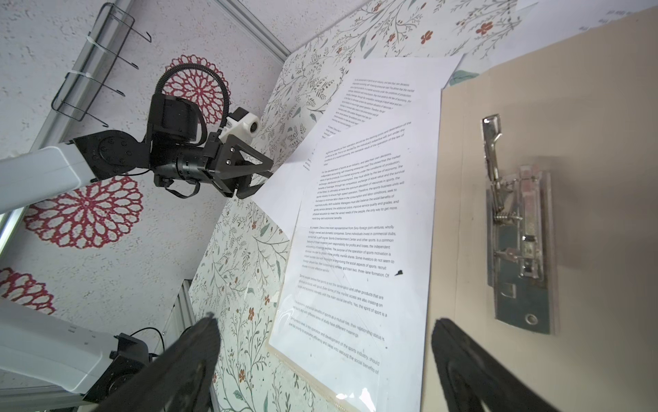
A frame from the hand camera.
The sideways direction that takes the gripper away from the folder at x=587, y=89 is left.
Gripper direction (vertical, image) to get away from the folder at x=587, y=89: down.
